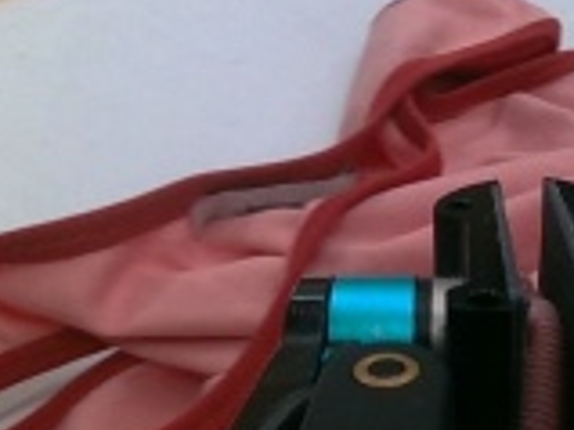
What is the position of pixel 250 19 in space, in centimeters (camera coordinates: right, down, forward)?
(-1.4, -8.8, 36.9)

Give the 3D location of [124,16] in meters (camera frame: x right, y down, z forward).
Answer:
(-0.071, -0.090, 0.383)

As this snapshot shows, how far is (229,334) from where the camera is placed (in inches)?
8.35

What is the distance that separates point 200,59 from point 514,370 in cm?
28.5

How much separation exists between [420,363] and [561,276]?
0.030 meters

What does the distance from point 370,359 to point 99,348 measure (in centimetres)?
16.4

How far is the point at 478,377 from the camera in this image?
0.082 meters

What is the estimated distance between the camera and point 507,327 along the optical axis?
0.080 m

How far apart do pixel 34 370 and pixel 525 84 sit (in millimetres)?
185

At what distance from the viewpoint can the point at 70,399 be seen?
0.217m

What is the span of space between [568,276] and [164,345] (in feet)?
0.477

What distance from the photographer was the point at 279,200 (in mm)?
252

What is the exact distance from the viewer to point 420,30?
29.4cm

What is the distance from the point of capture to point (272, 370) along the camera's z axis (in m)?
0.085

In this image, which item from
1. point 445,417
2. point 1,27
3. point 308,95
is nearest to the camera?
point 445,417

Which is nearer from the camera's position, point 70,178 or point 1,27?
point 70,178

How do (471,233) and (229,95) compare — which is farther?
(229,95)

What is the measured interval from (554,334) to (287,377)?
0.109 ft

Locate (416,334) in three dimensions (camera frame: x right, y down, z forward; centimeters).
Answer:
(1.4, 1.3, 8.6)

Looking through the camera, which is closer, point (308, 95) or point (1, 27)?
point (308, 95)

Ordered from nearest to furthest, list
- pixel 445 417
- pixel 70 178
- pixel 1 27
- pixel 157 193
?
pixel 445 417, pixel 157 193, pixel 70 178, pixel 1 27

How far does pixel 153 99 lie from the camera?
327 millimetres

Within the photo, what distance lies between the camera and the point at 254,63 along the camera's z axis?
0.342 meters
